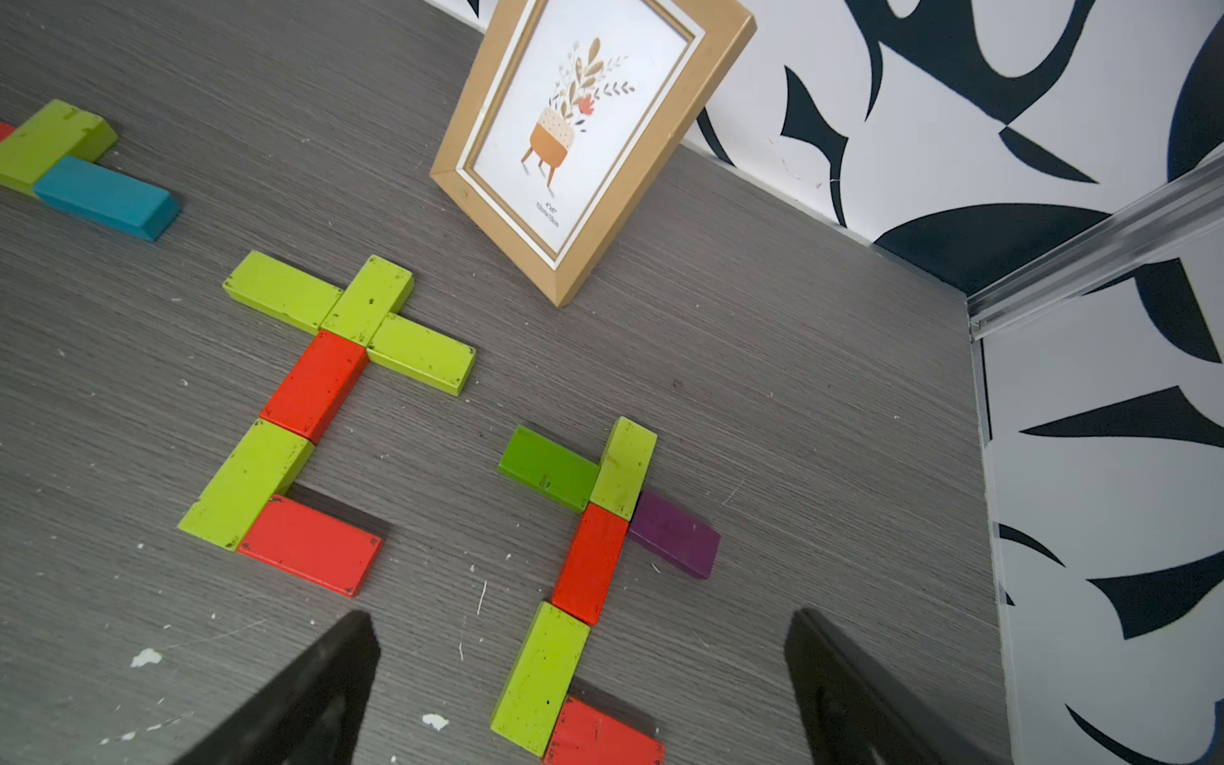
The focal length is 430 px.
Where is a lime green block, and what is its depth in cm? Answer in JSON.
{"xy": [269, 455], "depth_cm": 23.0}
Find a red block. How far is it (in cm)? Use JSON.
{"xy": [299, 540], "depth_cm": 22.1}
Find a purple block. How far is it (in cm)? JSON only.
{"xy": [665, 530], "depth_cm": 27.1}
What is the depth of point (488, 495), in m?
0.265
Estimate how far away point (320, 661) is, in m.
0.076
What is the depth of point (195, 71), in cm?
33.8
